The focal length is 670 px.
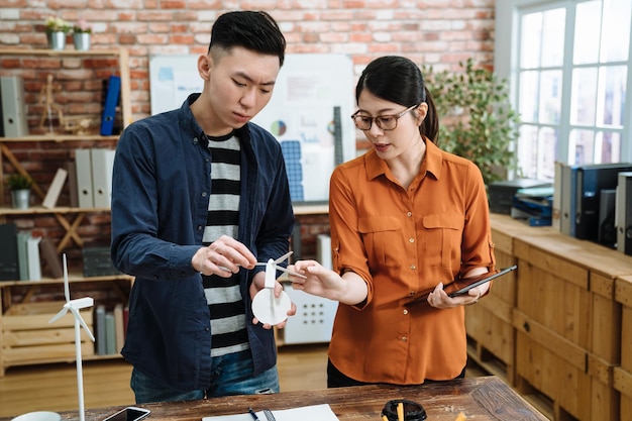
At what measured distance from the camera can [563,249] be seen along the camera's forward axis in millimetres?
3043

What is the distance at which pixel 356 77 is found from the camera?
448cm

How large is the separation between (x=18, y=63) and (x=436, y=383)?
11.6ft

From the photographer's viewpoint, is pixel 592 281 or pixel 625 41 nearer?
pixel 592 281

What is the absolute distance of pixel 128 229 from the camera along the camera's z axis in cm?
160

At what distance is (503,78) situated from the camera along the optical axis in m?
4.52

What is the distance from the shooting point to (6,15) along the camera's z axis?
13.5 ft

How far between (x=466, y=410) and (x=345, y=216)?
2.02 feet

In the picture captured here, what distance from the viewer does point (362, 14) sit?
446 cm

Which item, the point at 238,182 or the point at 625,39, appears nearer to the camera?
the point at 238,182

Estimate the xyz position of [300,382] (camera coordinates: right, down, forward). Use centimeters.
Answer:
(-9, 98, 385)

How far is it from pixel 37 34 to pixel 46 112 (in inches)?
18.7

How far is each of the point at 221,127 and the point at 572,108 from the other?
107 inches

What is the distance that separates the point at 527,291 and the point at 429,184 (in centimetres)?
169

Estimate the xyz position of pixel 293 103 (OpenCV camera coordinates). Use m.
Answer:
(-0.15, -0.71, 4.45)

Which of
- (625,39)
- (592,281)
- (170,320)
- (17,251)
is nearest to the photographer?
(170,320)

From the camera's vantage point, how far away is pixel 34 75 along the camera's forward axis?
4.22 meters

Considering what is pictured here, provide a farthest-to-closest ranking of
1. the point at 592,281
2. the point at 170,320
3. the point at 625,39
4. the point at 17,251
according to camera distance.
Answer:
the point at 17,251 > the point at 625,39 > the point at 592,281 > the point at 170,320

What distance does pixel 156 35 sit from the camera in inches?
169

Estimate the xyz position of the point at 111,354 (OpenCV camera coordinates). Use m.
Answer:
(-1.27, 0.89, 4.18)

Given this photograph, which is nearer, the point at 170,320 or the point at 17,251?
the point at 170,320

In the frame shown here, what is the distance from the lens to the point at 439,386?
1719 mm

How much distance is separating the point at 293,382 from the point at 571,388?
5.07ft
